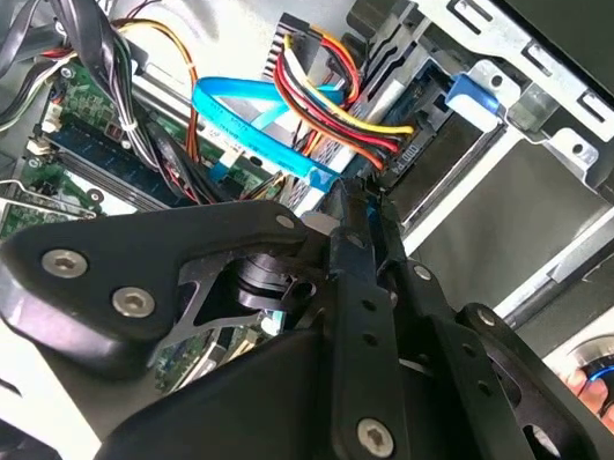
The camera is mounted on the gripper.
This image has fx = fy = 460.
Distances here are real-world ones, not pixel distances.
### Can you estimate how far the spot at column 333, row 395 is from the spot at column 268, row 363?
About 1.4 cm

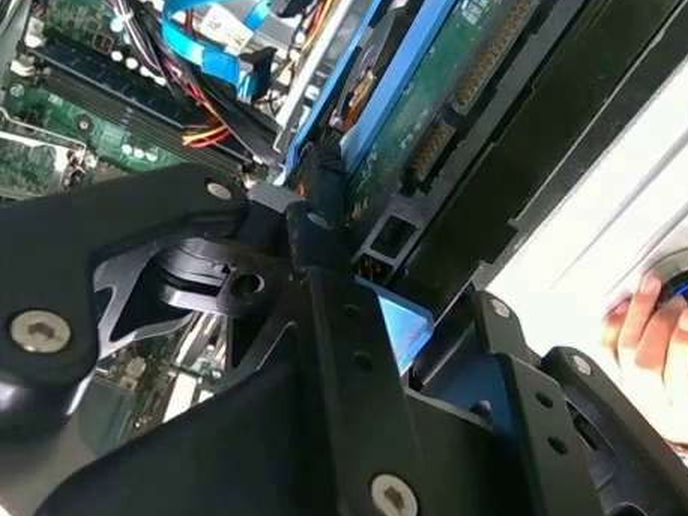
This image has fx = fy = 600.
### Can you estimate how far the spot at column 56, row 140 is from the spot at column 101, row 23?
About 8.3 cm

